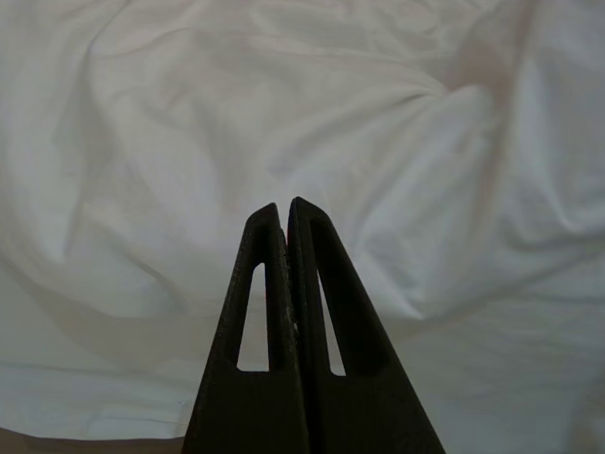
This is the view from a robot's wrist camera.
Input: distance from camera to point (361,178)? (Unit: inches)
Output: about 11.7 inches
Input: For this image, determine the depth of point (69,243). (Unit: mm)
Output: about 270 millimeters
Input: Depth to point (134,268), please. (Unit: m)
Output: about 0.275 meters
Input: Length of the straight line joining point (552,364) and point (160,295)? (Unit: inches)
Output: about 13.2 inches
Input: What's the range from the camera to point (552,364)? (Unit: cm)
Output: about 44.3 centimeters
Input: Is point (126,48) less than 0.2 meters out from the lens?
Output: nope
